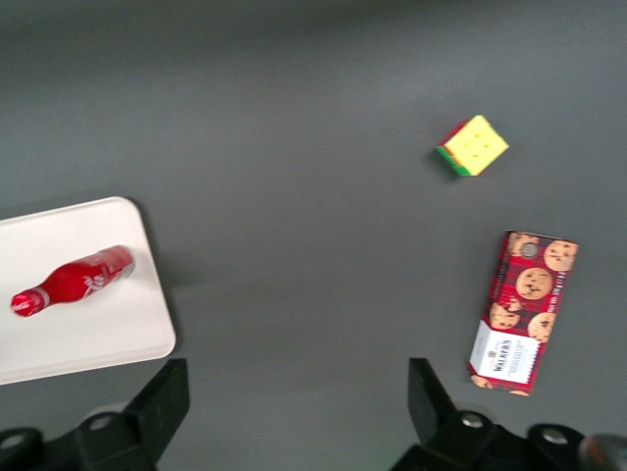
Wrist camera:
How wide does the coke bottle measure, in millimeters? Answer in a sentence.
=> That'd be about 51mm.
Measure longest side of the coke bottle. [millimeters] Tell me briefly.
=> Approximately 178mm.
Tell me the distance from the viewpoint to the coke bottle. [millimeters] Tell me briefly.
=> Estimated at 471mm.
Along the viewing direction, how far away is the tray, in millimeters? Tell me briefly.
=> Roughly 619mm from the viewpoint.
